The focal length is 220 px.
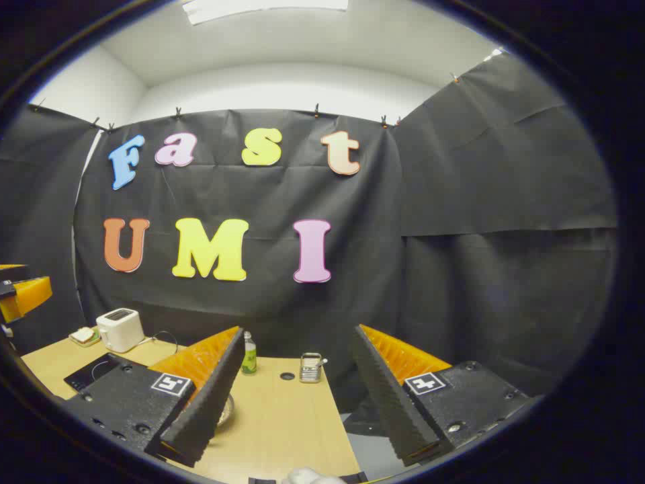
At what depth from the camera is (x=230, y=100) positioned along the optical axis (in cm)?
100.9

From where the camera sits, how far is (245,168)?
37.85 inches

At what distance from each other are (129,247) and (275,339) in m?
0.889

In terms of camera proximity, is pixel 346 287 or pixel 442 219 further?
pixel 346 287

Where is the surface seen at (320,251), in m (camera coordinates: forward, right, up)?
(0.971, -0.007, -0.046)

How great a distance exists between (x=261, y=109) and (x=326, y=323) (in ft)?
4.453

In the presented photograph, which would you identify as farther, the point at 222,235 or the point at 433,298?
the point at 222,235

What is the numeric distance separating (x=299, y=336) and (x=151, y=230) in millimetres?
915

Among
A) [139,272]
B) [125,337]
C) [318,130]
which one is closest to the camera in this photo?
[125,337]

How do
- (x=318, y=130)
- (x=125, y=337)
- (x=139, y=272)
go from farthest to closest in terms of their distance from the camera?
(x=318, y=130) → (x=139, y=272) → (x=125, y=337)

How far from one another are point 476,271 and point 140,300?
4.669 feet

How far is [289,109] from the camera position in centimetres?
102.9

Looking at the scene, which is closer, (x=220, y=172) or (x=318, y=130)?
(x=220, y=172)

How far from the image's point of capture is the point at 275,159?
0.994m

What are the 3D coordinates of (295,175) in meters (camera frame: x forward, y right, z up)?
(0.995, -0.125, 0.364)

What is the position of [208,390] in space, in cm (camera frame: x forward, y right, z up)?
(6.1, -4.6, -7.2)

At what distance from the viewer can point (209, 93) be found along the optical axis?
0.983m

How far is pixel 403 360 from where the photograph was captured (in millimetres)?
98

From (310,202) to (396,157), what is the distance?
1.852 ft

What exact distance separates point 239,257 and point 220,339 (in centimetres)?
85.2

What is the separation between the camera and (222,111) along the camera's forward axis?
95.1 cm

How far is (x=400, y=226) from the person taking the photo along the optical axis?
1032mm

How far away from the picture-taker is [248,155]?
972 millimetres
